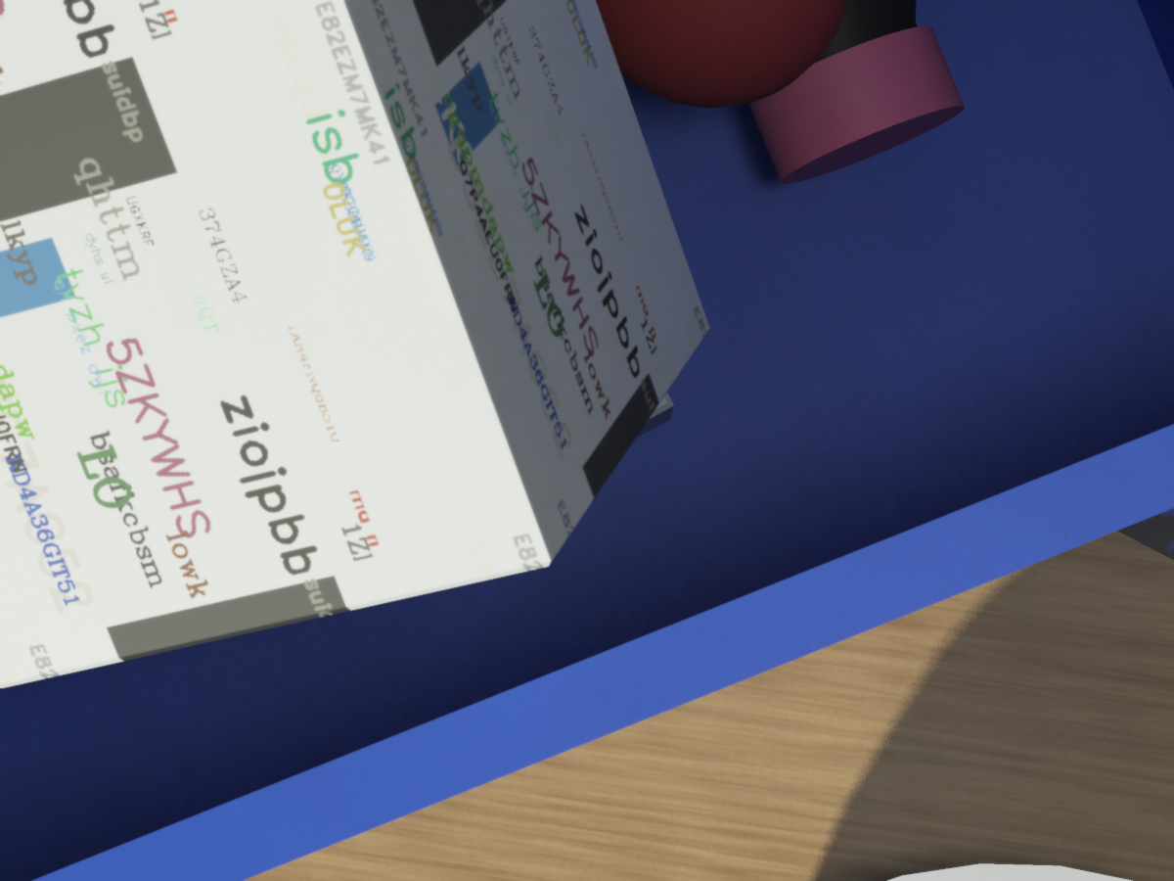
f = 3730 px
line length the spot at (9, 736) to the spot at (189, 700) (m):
0.029
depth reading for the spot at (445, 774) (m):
0.418
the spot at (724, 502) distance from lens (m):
0.587
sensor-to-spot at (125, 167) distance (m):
0.395
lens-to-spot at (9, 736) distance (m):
0.584
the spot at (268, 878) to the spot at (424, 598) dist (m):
0.050
